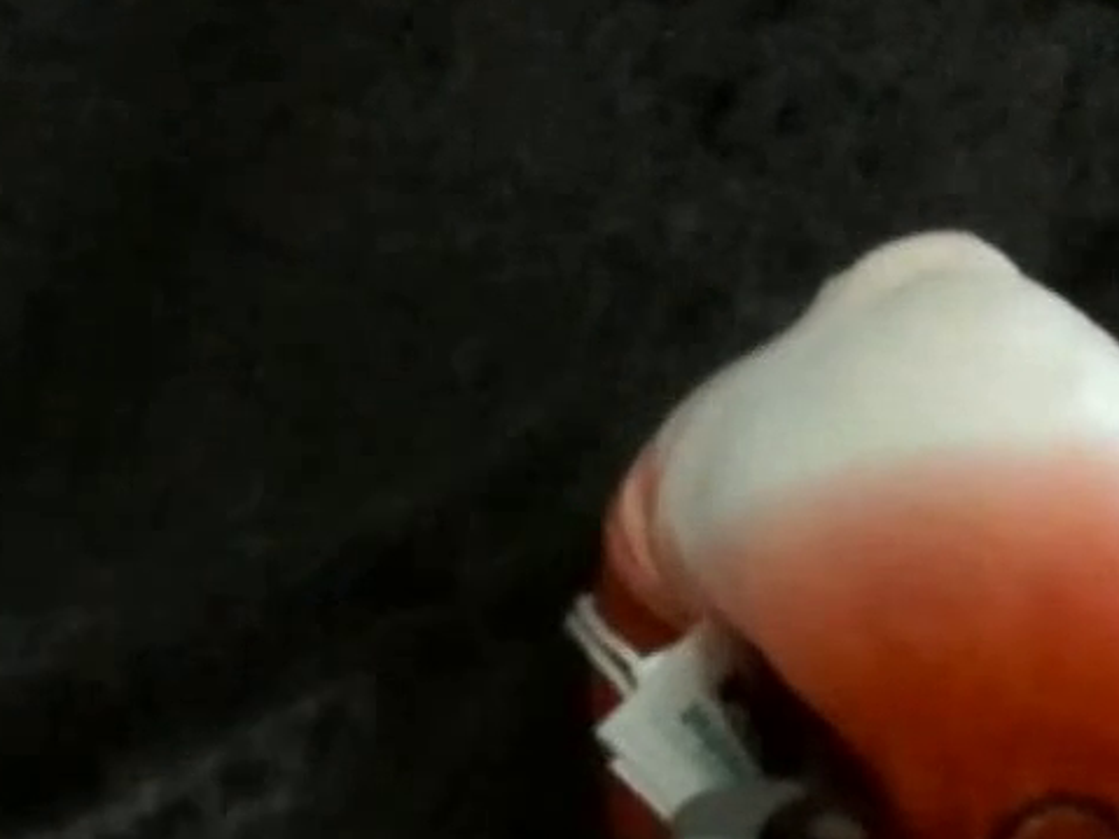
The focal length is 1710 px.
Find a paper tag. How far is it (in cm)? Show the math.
Pixel: (673, 730)
Edge pixels: (613, 756), (725, 703)
Span in the image = sqrt((725 - 613)**2 + (756 - 703)**2) = 124 px
True span ~ 1.1 cm
Depth = focal length * true span / span in the image = 1710 * 1.1 / 124 = 15.2 cm
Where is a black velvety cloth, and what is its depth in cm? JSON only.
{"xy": [185, 87], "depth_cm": 18.3}
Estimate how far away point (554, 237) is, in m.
0.195
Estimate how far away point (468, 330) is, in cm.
19.4
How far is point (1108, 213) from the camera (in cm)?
21.1
